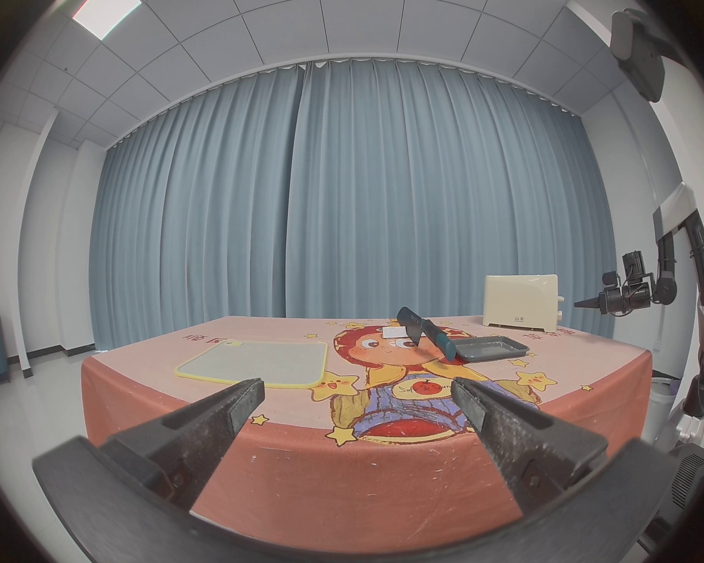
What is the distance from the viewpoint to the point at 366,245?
1.161 metres

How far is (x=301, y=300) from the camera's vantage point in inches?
45.40

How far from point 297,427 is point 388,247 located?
1.073 m

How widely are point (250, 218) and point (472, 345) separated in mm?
1248

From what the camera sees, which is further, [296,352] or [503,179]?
[503,179]

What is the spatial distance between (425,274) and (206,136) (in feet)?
6.293

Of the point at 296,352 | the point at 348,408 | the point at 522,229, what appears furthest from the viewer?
the point at 522,229

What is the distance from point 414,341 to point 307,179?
43.83 inches

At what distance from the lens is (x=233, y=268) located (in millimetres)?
1147

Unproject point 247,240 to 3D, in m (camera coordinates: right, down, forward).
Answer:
(-0.634, -0.252, 1.120)

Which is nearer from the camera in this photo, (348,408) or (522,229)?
(348,408)

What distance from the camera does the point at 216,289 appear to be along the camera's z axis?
3.778ft

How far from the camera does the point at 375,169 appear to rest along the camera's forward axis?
1.156 metres

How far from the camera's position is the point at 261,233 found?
113.7 centimetres

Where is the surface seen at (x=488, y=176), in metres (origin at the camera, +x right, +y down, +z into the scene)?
(0.922, -0.711, 1.109)

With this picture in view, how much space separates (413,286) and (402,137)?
0.992 meters

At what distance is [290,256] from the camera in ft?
3.688

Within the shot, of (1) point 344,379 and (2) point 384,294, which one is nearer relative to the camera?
(1) point 344,379

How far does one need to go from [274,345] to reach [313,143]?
1258mm

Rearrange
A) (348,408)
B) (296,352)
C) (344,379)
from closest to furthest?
(348,408), (344,379), (296,352)

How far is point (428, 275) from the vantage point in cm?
116.7

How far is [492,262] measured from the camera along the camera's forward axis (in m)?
1.143

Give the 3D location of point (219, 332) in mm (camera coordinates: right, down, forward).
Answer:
(-403, 154, 534)
